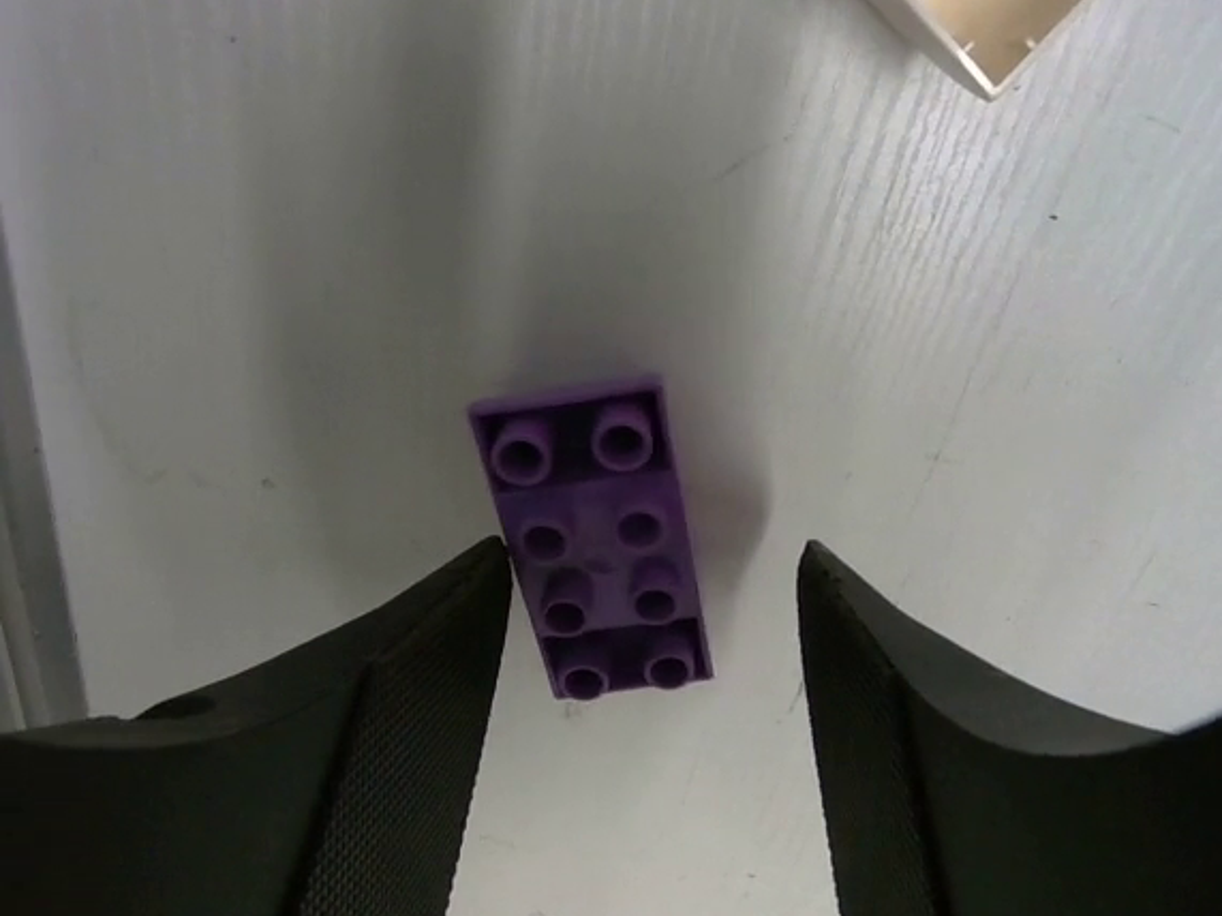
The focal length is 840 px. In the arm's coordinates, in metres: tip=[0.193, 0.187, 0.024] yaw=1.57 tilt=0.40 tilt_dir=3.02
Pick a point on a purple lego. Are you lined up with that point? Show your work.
Purple lego: at (587, 538)
Where the gripper would land: (649, 559)
Offset right in the image ≈ -0.011 m
Offset up in the image ≈ 0.008 m
Image right, in the arm's axes = (cos(yaw), sin(yaw)) = (cos(1.57), sin(1.57)) = (0.001, 1.000)
Image up, in the arm's axes = (-sin(yaw), cos(yaw)) = (-1.000, 0.001)
Move = offset right × image right + offset up × image up = -0.011 × (0.001, 1.000) + 0.008 × (-1.000, 0.001) = (-0.008, -0.011) m
Target = tip + move = (0.193, 0.187) + (-0.008, -0.011) = (0.185, 0.176) m
Distance to move = √((-0.008)² + (-0.011)²) = 0.014 m
Lined up (within 0.02 m)? 0.014 < 0.02, so yes
